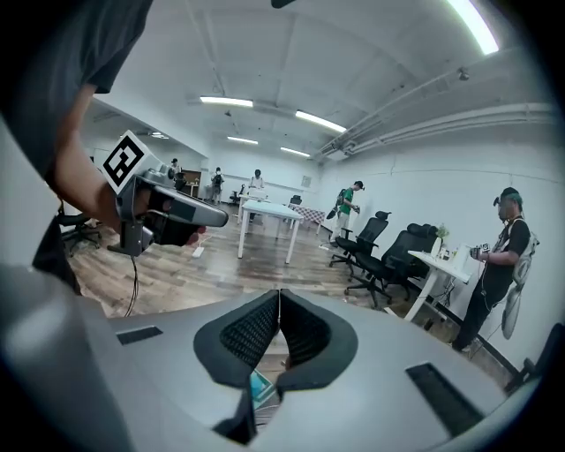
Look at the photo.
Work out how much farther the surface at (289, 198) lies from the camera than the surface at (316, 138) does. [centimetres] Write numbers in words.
Two hundred ten centimetres
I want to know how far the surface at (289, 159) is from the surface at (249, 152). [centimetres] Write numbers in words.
One hundred eighty-seven centimetres
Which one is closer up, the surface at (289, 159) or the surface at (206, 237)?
The surface at (206, 237)
